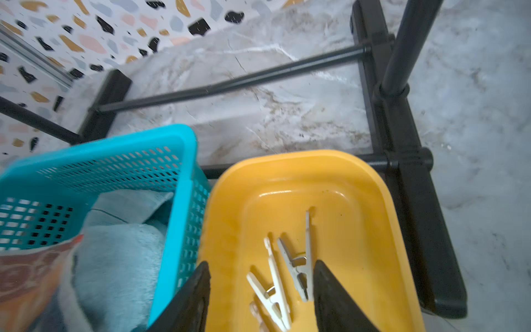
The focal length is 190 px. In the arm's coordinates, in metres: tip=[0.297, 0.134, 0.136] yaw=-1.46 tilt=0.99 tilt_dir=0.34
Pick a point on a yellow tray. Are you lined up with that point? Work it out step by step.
Yellow tray: at (287, 158)
Going straight down, the gripper lands at: (297, 271)
Error right in the image ≈ 0.006 m, ignoring height (the point only appears left of the landing spot because of the viewpoint)
Error up in the image ≈ 0.091 m
Image right, in the arm's axes = (cos(yaw), sin(yaw)) = (cos(-1.46), sin(-1.46)) = (0.111, -0.994)
Image up, in the arm's axes = (-sin(yaw), cos(yaw)) = (0.994, 0.111)
Move = error right × image right + error up × image up = 0.006 × (0.111, -0.994) + 0.091 × (0.994, 0.111) = (0.091, 0.004) m
Target = tip + move = (0.297, 0.134) + (0.091, 0.004) = (0.388, 0.138) m
Distance to move = √(0.091² + 0.004²) = 0.091 m
Lined up (within 0.02 m)? 0.091 ≥ 0.02, so no
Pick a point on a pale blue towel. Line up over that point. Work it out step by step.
Pale blue towel: at (121, 249)
Going straight down, the gripper lands at: (297, 271)
Error right in the image ≈ -0.172 m
Error up in the image ≈ 0.016 m
Image right, in the arm's axes = (cos(yaw), sin(yaw)) = (cos(-1.46), sin(-1.46)) = (0.111, -0.994)
Image up, in the arm's axes = (-sin(yaw), cos(yaw)) = (0.994, 0.111)
Move = error right × image right + error up × image up = -0.172 × (0.111, -0.994) + 0.016 × (0.994, 0.111) = (-0.003, 0.173) m
Target = tip + move = (0.297, 0.134) + (-0.003, 0.173) = (0.294, 0.307) m
Distance to move = √((-0.003)² + 0.173²) = 0.173 m
Lined up already (within 0.02 m)? 0.173 ≥ 0.02, so no
